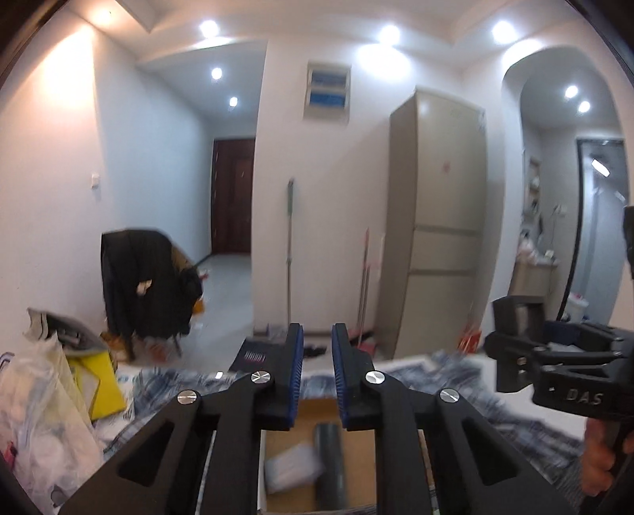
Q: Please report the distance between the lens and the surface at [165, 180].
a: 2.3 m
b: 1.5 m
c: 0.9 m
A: a
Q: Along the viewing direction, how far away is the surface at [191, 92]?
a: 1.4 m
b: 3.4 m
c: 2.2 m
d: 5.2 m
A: c
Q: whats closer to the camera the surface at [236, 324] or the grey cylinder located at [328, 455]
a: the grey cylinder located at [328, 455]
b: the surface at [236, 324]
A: a
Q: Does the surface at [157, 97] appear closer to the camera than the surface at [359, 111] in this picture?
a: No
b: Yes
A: a
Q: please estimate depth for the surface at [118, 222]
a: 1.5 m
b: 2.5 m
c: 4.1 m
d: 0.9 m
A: a
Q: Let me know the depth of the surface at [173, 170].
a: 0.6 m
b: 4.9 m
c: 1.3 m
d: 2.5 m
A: d
